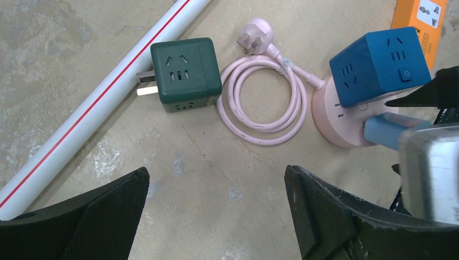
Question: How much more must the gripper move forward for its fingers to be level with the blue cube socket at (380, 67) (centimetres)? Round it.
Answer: 10 centimetres

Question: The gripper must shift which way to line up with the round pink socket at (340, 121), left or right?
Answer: right

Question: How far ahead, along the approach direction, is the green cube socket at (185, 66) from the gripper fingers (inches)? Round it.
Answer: 4 inches

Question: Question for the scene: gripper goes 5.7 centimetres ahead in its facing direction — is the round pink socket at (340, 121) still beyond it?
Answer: yes

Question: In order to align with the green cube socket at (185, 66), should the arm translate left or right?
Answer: left

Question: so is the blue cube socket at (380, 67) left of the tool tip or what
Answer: no

